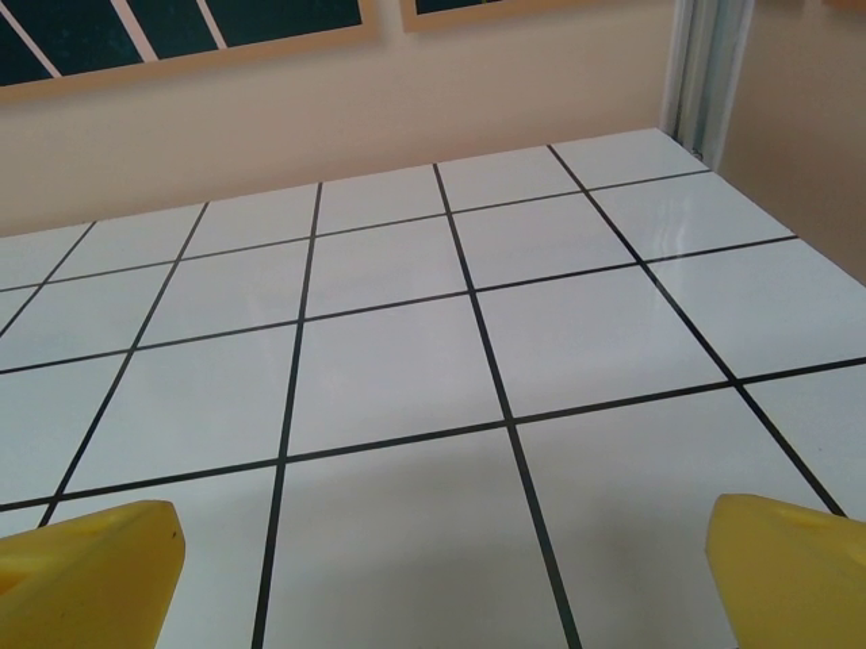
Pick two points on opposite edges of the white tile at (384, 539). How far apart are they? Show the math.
Actual size ≈ 9.5 cm
Edges: (279, 539), (535, 539)
Size in the image = 535 - 279 = 256 px
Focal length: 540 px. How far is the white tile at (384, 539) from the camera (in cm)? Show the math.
Distance = focal length * actual size / size in the image = 540 * 9.5 / 256 = 20.0 cm
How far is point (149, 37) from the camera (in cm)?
39.5
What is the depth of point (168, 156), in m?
0.45
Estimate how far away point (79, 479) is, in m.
0.24
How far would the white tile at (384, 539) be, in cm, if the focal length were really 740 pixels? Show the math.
Distance = focal length * actual size / size in the image = 740 * 9.5 / 256 = 27.5 cm
